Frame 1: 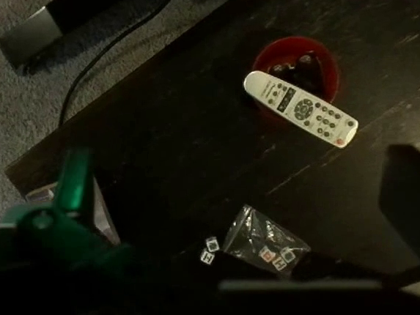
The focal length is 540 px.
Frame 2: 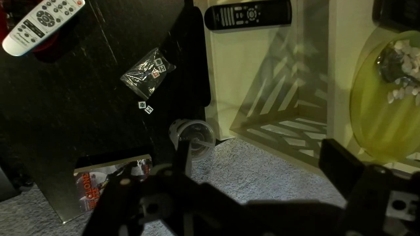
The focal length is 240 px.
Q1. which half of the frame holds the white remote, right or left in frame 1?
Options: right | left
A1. right

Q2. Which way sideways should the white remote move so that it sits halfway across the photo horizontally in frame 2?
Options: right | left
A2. right

